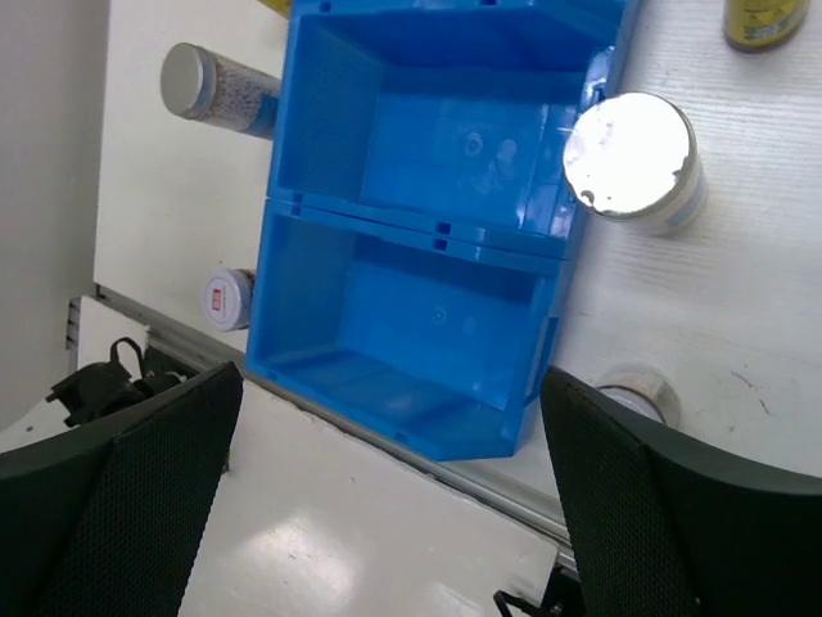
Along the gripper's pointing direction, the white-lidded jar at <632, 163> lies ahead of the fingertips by 0.124 meters.
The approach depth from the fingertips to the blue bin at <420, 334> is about 0.206 meters.
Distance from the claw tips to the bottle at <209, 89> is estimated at 0.360 meters.
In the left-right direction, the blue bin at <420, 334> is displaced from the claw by 0.014 meters right.
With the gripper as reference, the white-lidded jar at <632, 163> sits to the right.
